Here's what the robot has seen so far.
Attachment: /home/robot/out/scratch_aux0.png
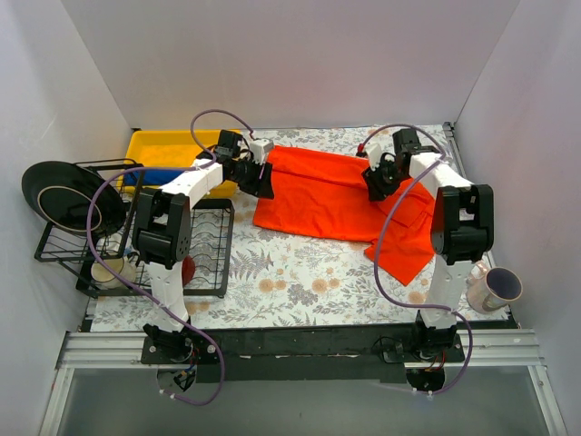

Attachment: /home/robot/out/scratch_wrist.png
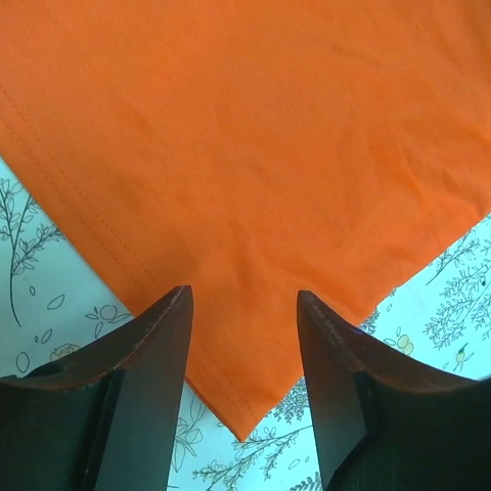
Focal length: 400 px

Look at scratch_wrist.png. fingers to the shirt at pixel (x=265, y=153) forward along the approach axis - 87 millimetres.
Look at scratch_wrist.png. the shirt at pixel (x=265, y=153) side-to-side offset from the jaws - 10 millimetres right.
